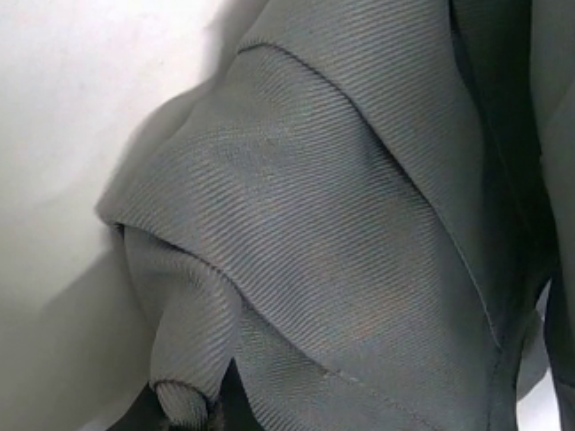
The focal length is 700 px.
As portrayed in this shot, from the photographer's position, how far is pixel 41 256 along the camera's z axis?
0.399 feet

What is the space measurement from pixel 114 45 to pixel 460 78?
0.08 meters

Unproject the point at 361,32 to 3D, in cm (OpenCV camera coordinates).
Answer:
(1.4, -3.5, 14.1)

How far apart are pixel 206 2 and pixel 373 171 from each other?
4.9cm

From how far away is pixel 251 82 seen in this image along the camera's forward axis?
0.450ft

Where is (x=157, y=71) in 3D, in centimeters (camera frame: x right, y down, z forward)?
(-2.5, -2.7, 13.3)

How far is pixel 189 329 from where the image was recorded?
0.12m

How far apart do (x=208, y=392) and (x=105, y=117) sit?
0.05 metres

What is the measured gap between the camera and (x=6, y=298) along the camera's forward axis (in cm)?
11.8

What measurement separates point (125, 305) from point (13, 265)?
0.089 ft

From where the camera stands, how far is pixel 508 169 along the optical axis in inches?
7.44

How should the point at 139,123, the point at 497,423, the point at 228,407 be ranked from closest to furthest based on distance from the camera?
the point at 228,407, the point at 139,123, the point at 497,423

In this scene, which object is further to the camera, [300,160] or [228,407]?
[300,160]

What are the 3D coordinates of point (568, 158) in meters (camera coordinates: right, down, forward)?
(0.058, -0.011, 0.151)

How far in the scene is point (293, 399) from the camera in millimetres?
153

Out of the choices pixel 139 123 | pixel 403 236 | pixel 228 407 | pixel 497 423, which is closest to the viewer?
pixel 228 407

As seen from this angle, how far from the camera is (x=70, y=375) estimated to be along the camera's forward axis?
0.430 ft

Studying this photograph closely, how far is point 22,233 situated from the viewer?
11.8 cm

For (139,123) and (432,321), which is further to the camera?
(432,321)

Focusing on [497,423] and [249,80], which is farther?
[497,423]

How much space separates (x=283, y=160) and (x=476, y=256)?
7.2 cm

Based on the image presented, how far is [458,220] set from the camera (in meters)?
0.17
